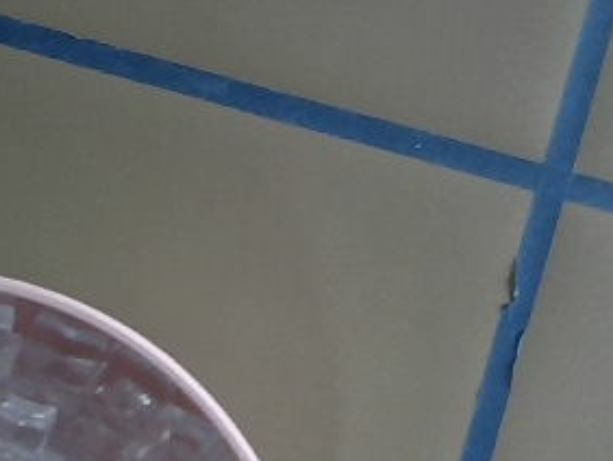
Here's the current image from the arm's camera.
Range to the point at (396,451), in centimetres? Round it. It's about 35 centimetres away.
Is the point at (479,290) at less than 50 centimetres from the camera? Yes.
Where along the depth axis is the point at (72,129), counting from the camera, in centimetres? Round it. 35 centimetres.
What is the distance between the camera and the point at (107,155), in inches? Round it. Maybe 14 inches.
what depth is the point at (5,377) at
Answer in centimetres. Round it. Approximately 30 centimetres.
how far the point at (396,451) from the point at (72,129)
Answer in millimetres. Somewhere around 159 millimetres.
